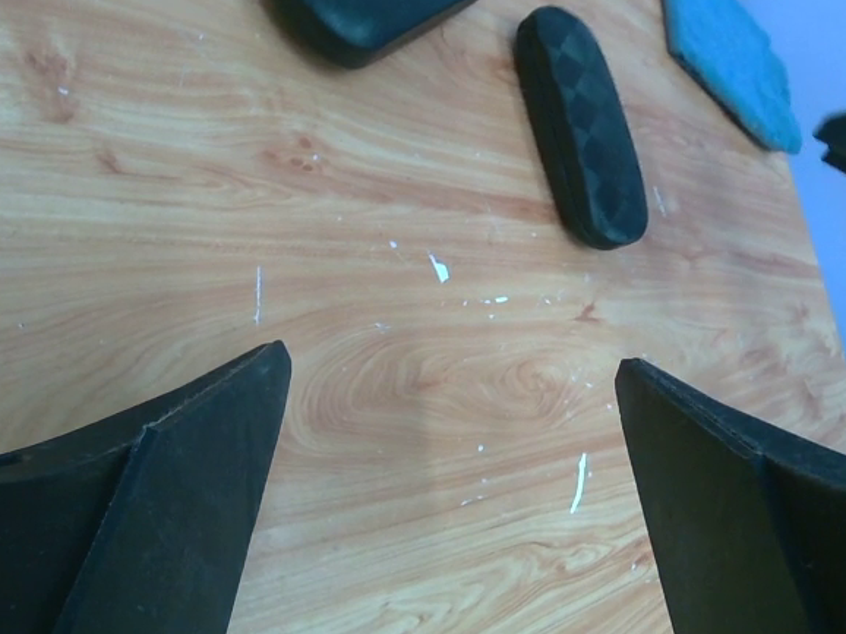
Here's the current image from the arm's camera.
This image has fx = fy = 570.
Looking at this picture, how long is the black case @ 571,98? (Unit: millimeters) Roughly is fine.
=> 157 mm.
Along the viewing direction, how far away is the black case @ 571,98? (Unit: millimeters) Roughly is fine.
=> 341 mm.
the depth at the blue cloth @ 717,43? (Unit: millimeters) Roughly is fine.
=> 600 mm.
